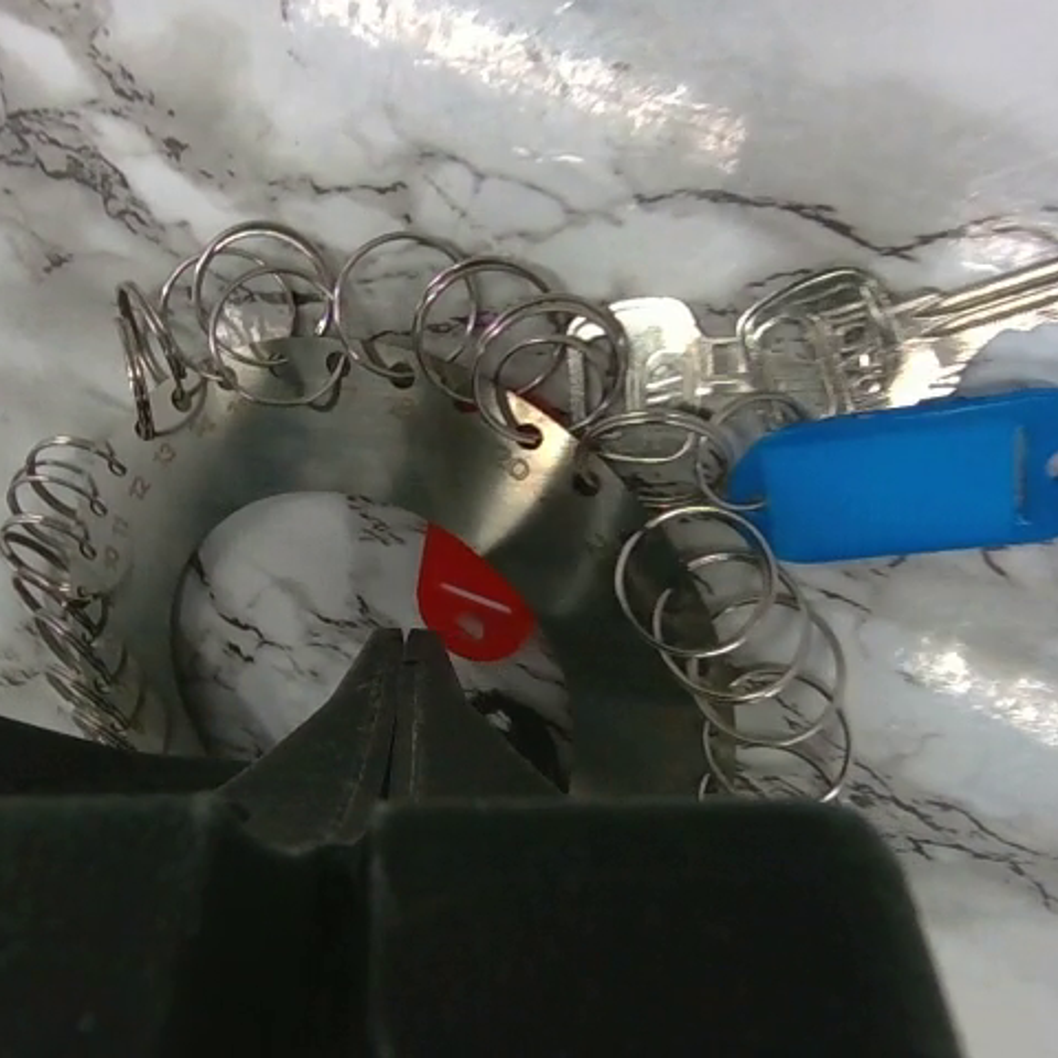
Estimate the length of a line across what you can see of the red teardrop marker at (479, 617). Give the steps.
Actual span ≈ 2.3 cm
Endpoints: (422, 560), (514, 652)
Span in pixels = √((514 − 422)² + (652 − 560)²) = 130 px
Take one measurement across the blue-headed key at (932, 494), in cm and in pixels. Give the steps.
Actual span ≈ 2.1 cm
Endpoints: (921, 406), (939, 550)
Span in pixels = √((939 − 921)² + (550 − 406)²) = 145 px
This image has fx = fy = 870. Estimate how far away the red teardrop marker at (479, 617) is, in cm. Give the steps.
Depth = focal length × actual span ÷ span in pixels = 870 × 2.3 ÷ 130 = 15.4 cm
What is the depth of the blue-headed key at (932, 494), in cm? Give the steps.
Depth = focal length × actual span ÷ span in pixels = 870 × 2.1 ÷ 145 = 12.6 cm
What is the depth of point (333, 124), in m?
0.137
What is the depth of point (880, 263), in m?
0.115
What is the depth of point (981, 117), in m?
0.106
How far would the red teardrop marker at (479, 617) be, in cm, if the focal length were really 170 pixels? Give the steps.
Depth = focal length × actual span ÷ span in pixels = 170 × 2.3 ÷ 130 = 3.0 cm
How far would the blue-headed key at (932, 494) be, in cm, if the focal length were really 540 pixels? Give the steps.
Depth = focal length × actual span ÷ span in pixels = 540 × 2.1 ÷ 145 = 7.8 cm
